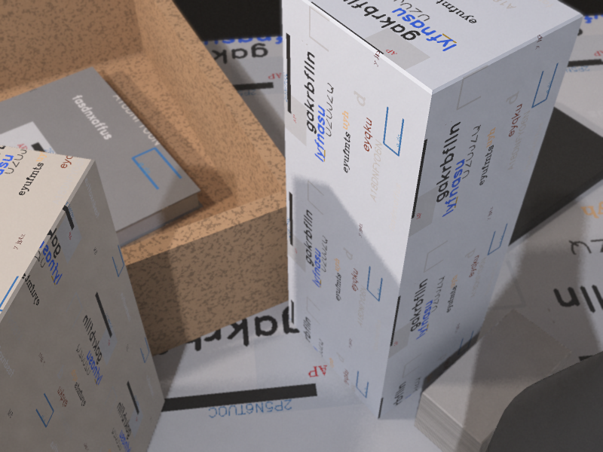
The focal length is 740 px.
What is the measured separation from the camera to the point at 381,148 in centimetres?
24.0

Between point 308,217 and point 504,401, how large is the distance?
11.9 centimetres

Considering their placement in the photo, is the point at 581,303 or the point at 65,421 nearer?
the point at 65,421

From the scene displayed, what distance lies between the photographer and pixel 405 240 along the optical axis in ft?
0.835

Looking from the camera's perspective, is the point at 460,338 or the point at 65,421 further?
the point at 460,338

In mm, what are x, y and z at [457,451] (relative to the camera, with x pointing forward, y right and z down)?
(331, 70, 101)

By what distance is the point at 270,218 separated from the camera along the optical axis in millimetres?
344

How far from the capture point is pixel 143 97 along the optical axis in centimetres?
51.0

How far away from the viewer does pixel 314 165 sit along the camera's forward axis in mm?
284

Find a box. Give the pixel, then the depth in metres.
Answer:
(409, 172), 0.233 metres

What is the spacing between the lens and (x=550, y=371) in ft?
1.094

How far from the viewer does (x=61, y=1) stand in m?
0.491

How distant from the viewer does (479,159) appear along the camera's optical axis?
24.9cm

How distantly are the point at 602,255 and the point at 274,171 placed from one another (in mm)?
199

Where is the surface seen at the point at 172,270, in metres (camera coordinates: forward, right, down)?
(0.337, -0.059, 0.020)

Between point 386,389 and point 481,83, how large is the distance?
165mm

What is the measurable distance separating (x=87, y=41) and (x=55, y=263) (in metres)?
0.338

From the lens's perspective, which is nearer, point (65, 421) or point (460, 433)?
point (65, 421)
